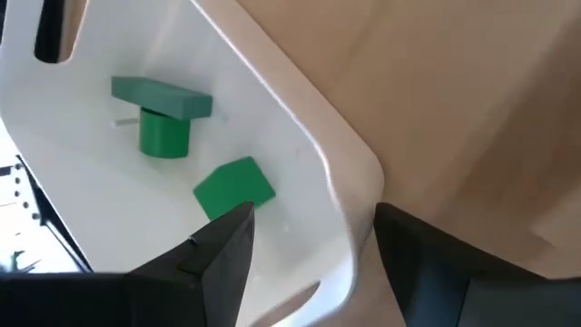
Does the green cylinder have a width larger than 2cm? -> Yep.
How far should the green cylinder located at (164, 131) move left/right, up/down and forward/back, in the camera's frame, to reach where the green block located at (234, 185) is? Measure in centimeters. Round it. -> 5cm right; 4cm down; 2cm back.
